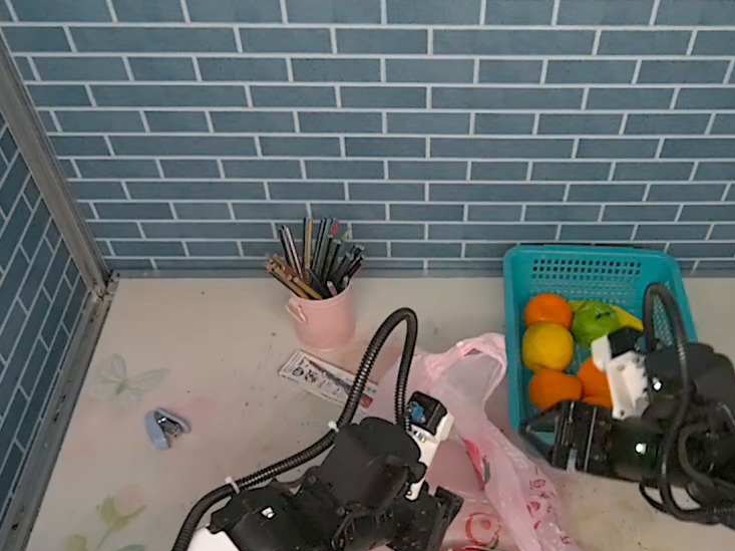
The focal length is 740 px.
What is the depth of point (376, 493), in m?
0.586
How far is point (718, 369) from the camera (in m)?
0.564
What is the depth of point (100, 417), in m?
1.055
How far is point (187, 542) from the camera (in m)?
0.514
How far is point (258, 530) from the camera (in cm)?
54.2
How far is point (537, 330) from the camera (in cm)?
107.8
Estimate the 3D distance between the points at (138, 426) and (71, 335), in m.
0.271
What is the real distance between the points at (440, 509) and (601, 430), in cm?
16.7
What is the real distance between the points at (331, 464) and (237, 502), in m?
0.077
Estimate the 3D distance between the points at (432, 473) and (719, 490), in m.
0.483
